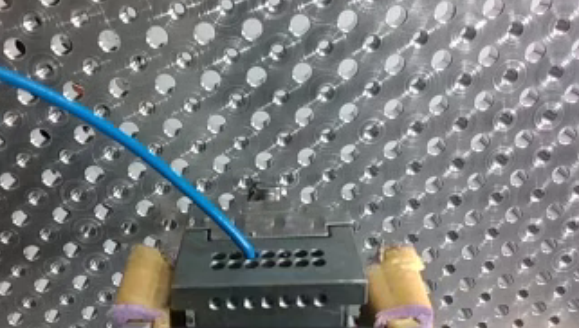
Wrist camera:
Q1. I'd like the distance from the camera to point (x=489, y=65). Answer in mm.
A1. ~240 millimetres

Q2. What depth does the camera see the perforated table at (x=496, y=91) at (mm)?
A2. ~245 millimetres

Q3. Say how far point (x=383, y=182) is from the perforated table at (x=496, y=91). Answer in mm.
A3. ~64 millimetres

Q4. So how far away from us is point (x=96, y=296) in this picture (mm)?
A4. ~276 millimetres

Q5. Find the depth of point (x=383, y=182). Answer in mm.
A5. ~260 millimetres

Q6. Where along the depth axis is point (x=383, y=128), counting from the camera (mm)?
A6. ~248 millimetres

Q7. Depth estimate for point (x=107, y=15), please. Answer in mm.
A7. ~222 millimetres

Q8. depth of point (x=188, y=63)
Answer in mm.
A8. ~232 millimetres

